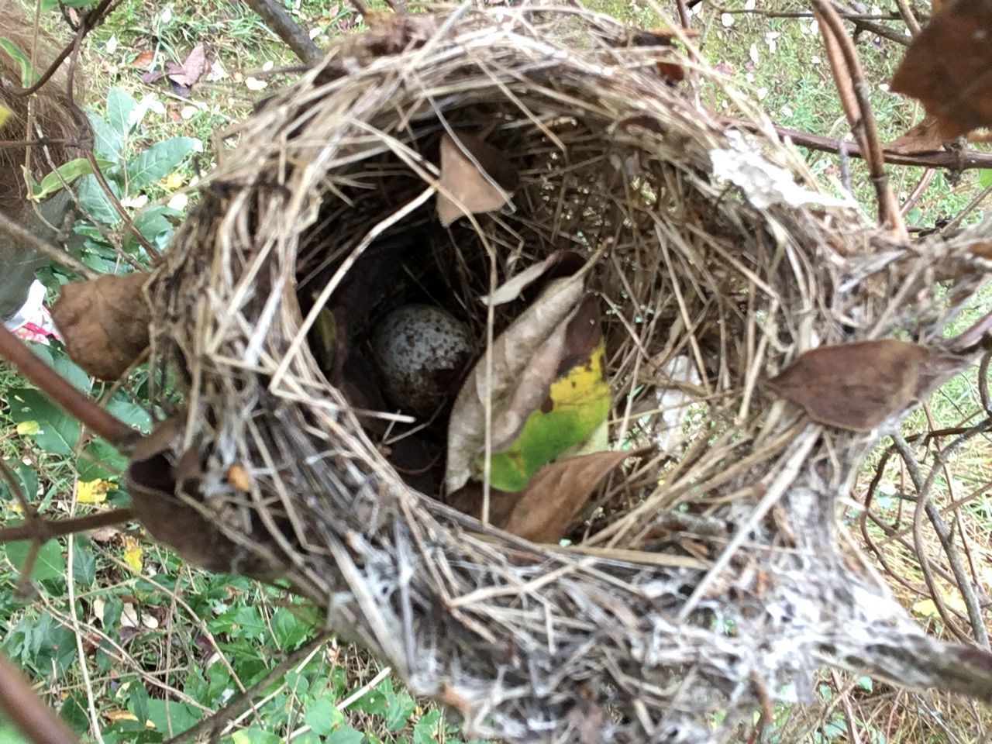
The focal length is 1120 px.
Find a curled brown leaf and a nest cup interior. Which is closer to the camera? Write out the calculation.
Curled brown leaf: pixel (853, 382), depth ≈ 14.2 cm
Nest cup interior: pixel (571, 202), depth ≈ 18.6 cm
Depths: 14.2 < 18.6
Closer: curled brown leaf
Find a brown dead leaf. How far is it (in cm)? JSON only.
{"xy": [508, 379], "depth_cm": 17.7}
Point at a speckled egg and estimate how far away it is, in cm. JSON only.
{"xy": [421, 356], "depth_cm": 18.6}
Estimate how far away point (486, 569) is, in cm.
14.5
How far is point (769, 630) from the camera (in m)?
0.137
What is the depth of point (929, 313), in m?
0.146
